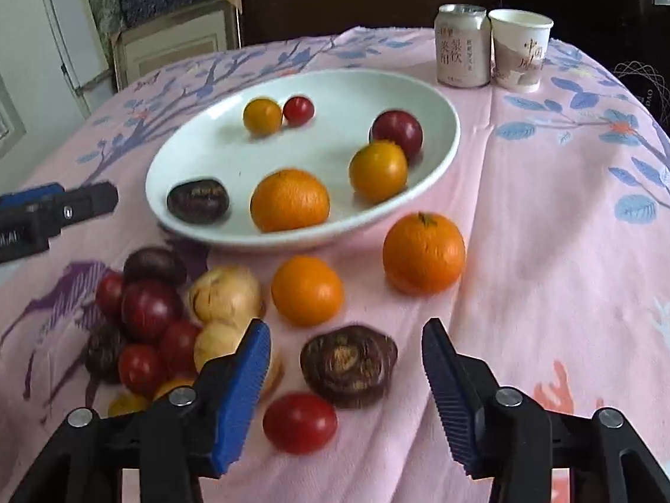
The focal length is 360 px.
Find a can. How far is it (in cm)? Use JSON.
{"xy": [461, 28], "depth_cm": 32.5}
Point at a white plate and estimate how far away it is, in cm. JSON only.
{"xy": [215, 146], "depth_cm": 33.0}
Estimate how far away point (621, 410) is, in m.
0.124
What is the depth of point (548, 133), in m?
0.283
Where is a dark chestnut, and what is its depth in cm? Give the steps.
Pixel: (346, 364)
Edge pixels: (306, 382), (397, 352)
Size in pixels = √((397 - 306)² + (382 - 352)²) = 96 px
Actual size ≈ 4.3 cm
Depth = focal length × actual size / size in pixels = 360 × 4.3 / 96 = 16.1 cm
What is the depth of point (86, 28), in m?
1.049
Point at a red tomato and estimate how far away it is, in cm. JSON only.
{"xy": [301, 423], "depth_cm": 13.3}
